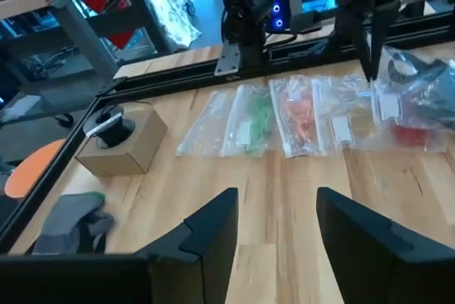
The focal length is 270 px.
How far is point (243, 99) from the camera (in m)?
0.470
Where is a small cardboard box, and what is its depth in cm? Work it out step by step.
Position in the image: (125, 160)
Edges: (94, 174), (161, 120)
Size in pixels = √((161 - 94)² + (174 - 120)²) = 86 px
Real size ≈ 14.2 cm
Distance from the camera = focal length · real size / size in pixels = 270 · 14.2 / 86 = 44.6 cm
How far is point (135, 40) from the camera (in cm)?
274.1
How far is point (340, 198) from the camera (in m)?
0.092
